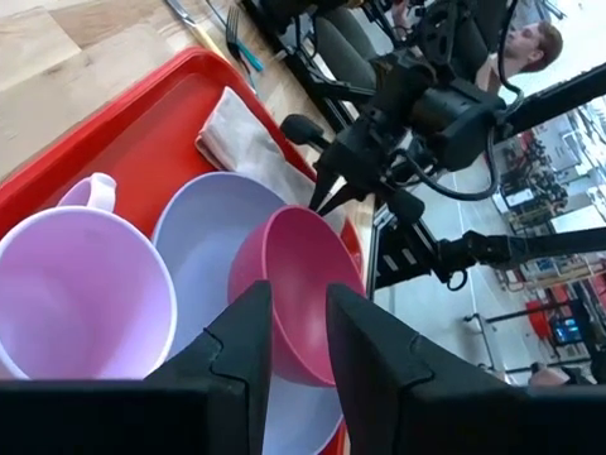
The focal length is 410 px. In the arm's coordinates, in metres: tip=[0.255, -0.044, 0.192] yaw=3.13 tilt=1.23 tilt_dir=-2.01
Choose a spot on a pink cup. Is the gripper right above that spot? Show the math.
Pink cup: at (58, 310)
Where the gripper would land: (3, 424)
Gap right in the image ≈ 0.001 m
Gap up in the image ≈ 0.061 m
Image right, in the arm's axes = (cos(yaw), sin(yaw)) = (cos(3.13), sin(3.13)) = (-1.000, 0.012)
Image up, in the arm's axes = (-sin(yaw), cos(yaw)) = (-0.012, -1.000)
Move = gap right × image right + gap up × image up = 0.001 × (-1.000, 0.012) + 0.061 × (-0.012, -1.000) = (-0.002, -0.061) m
Target = tip + move = (0.255, -0.044) + (-0.002, -0.061) = (0.253, -0.105) m
Distance to move = √((-0.002)² + (-0.061)²) = 0.061 m
Lined up (within 0.02 m)? 0.061 ≥ 0.02, so no
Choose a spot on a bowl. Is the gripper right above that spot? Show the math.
Bowl: at (292, 254)
Where the gripper would land: (3, 424)
Gap right in the image ≈ 0.173 m
Gap up in the image ≈ 0.174 m
Image right, in the arm's axes = (cos(yaw), sin(yaw)) = (cos(3.13), sin(3.13)) = (-1.000, 0.012)
Image up, in the arm's axes = (-sin(yaw), cos(yaw)) = (-0.012, -1.000)
Move = gap right × image right + gap up × image up = 0.173 × (-1.000, 0.012) + 0.174 × (-0.012, -1.000) = (-0.175, -0.172) m
Target = tip + move = (0.255, -0.044) + (-0.175, -0.172) = (0.080, -0.216) m
Distance to move = √((-0.175)² + (-0.172)²) = 0.245 m
Lined up (within 0.02 m)? 0.245 ≥ 0.02, so no
